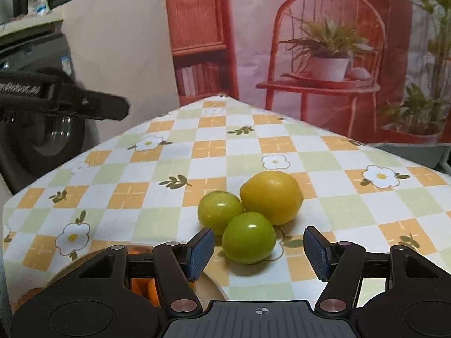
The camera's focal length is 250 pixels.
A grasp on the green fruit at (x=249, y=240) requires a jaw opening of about 4.7 cm.
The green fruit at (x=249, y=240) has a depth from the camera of 20.9 cm.
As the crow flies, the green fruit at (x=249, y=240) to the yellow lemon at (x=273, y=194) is 5.3 cm.
